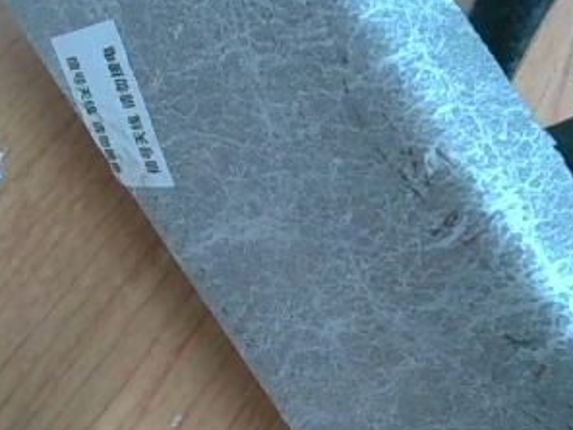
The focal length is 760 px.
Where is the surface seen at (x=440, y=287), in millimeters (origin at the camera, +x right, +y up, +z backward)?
(18, -9, -90)

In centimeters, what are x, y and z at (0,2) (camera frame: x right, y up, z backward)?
(-5.7, 4.2, -15.6)

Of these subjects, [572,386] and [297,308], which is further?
[297,308]

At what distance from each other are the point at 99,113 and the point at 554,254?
78 mm

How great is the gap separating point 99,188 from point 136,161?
0.029 m

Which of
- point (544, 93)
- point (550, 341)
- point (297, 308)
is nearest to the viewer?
point (550, 341)

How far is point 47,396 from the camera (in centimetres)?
13.4

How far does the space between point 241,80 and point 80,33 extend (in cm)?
3.5

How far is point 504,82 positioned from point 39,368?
94 millimetres

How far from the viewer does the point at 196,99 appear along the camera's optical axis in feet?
0.352

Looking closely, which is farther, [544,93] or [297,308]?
[544,93]

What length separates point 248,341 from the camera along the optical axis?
12.7cm

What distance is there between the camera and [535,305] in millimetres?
82

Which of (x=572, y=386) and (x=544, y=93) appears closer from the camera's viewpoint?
(x=572, y=386)

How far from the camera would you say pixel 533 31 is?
11.6cm

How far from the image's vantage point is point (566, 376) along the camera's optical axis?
0.082 meters

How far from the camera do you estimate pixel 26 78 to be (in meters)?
0.153

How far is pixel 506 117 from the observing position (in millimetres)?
87

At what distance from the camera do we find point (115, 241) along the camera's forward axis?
14.9 cm

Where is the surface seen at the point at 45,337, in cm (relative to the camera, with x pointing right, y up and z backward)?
(-4.4, -2.3, -13.7)

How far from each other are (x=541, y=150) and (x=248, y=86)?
1.45 inches

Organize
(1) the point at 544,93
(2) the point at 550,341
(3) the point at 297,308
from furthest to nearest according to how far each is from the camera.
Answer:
(1) the point at 544,93 > (3) the point at 297,308 > (2) the point at 550,341
